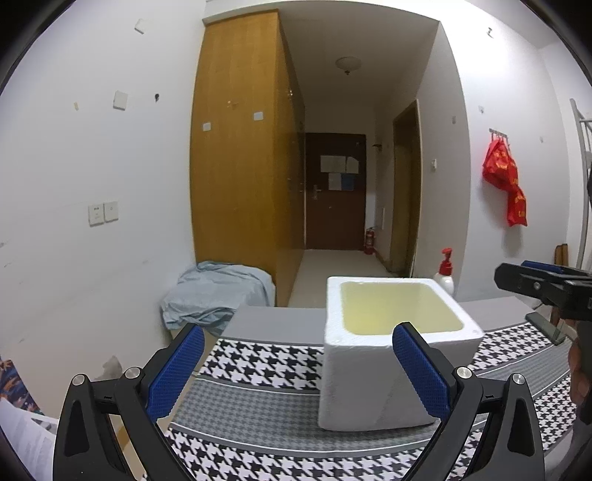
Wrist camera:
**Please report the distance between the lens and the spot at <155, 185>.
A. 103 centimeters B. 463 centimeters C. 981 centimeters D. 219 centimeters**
A

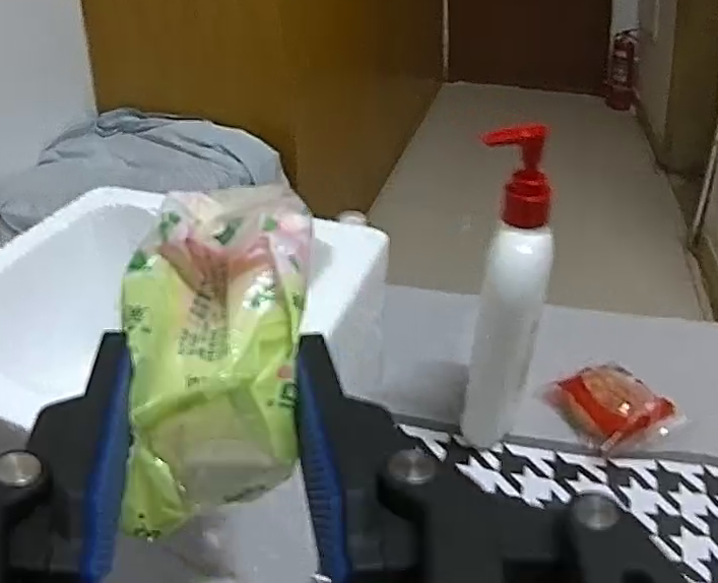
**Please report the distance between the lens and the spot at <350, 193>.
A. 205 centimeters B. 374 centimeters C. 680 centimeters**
A

